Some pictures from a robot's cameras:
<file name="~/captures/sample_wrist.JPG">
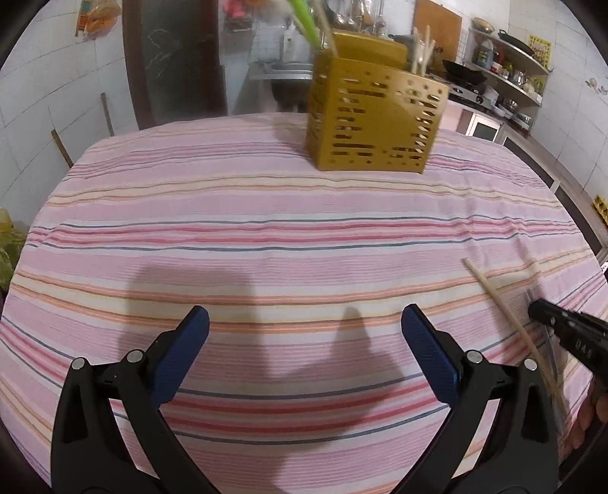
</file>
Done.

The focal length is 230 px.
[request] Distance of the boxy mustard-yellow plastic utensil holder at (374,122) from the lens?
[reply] 222 mm
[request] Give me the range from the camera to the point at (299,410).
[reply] 107 mm
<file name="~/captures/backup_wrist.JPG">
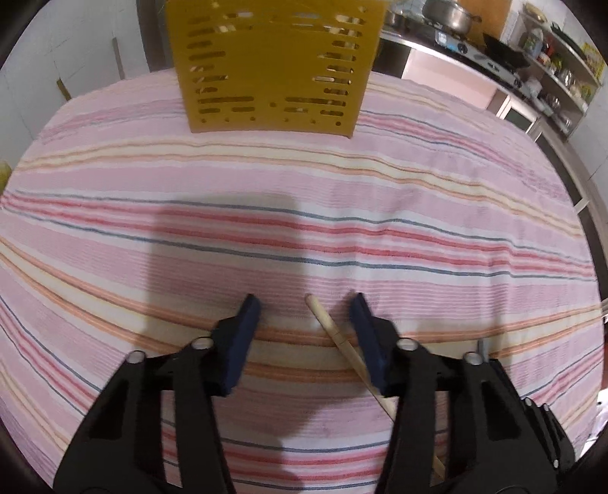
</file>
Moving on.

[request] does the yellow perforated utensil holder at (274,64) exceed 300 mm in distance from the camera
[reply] nope
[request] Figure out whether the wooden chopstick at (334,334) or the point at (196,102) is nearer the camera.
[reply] the wooden chopstick at (334,334)
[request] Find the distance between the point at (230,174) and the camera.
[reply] 160 mm
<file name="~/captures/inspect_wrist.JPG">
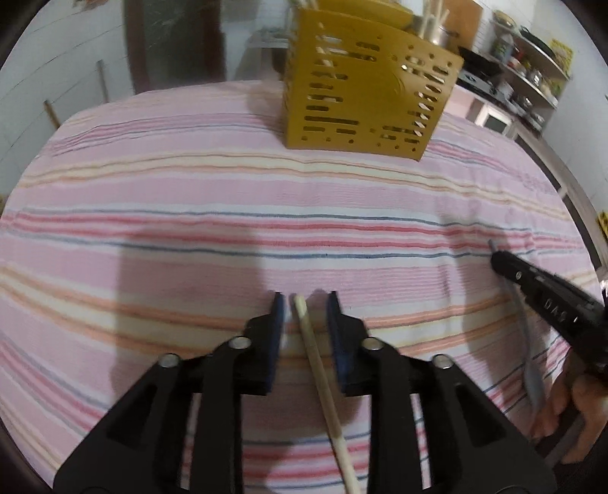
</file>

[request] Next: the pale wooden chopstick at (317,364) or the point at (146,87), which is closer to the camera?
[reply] the pale wooden chopstick at (317,364)
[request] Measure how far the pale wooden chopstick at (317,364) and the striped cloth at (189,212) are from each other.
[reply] 127 mm
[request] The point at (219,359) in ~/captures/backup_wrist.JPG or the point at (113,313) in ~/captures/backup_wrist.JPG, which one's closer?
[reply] the point at (219,359) in ~/captures/backup_wrist.JPG
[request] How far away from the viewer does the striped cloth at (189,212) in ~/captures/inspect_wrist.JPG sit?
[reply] 149 mm
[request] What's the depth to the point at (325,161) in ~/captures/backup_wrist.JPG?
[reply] 174 mm
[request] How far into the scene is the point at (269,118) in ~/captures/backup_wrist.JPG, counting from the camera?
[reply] 179 mm
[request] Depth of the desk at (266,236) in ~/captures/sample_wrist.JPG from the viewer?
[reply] 189 mm
